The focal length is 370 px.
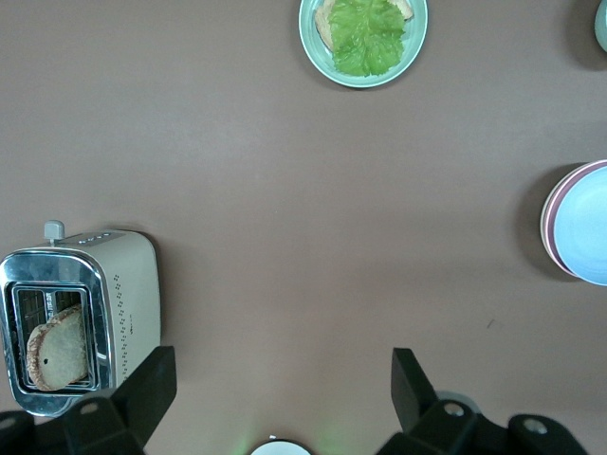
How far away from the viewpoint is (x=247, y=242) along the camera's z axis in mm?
650

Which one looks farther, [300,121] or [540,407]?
[540,407]

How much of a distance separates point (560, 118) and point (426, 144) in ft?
0.734

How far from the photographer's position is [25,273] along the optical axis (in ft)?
1.593

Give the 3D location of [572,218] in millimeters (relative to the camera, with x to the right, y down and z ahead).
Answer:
(427, -21, 585)

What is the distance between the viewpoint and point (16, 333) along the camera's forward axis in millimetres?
501

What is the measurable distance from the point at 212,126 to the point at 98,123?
0.199 metres

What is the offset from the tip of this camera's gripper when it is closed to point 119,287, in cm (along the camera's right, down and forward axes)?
(-26.1, 1.9, 36.7)

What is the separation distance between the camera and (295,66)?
1.976 feet

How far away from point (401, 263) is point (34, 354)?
55.2cm

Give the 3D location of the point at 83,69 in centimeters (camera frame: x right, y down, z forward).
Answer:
(-37.4, -27.2, 61.2)

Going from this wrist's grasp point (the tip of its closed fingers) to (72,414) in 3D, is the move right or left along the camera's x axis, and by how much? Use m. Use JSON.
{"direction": "left", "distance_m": 0.056}

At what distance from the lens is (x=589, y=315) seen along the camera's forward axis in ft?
2.152

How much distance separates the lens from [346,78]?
0.591 m

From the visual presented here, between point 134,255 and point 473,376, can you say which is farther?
point 473,376

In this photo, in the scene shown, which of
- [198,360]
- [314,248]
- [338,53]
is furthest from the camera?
[198,360]

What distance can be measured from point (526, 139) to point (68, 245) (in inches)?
28.68

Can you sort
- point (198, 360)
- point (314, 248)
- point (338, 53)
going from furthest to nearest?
point (198, 360)
point (314, 248)
point (338, 53)

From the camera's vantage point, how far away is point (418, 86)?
0.602 meters

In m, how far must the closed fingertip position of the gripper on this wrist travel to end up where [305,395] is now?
0.587

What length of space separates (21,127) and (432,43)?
70.9 centimetres

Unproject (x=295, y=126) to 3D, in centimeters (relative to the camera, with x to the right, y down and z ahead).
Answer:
(-1.8, -17.6, 61.6)

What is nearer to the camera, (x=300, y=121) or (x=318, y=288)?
(x=300, y=121)

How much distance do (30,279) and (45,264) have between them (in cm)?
2.8

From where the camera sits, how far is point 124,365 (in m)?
0.545

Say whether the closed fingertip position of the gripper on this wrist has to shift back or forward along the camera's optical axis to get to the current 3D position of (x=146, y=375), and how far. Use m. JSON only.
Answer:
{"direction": "back", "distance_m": 0.038}

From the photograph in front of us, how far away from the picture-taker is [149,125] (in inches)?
24.56
